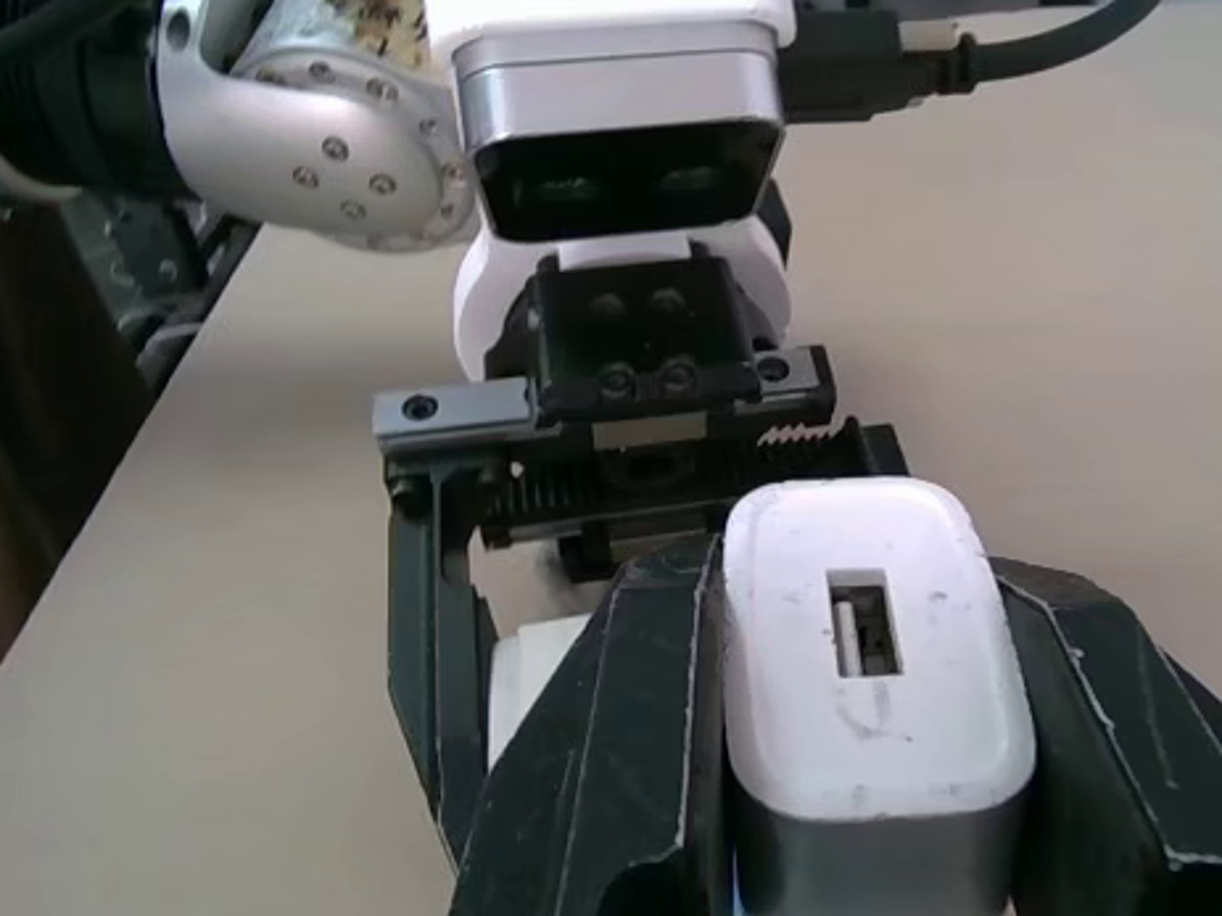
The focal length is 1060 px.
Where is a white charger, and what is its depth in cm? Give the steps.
Pixel: (869, 695)
Edge pixels: (735, 779), (1034, 774)
Size in pixels = sqrt((1034 - 735)**2 + (779 - 774)**2) = 299 px
Real size ~ 2.1 cm
Depth = focal length * real size / size in pixels = 1060 * 2.1 / 299 = 7.4 cm
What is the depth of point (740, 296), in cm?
18.4
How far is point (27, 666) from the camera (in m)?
0.23
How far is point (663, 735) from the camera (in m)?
0.06
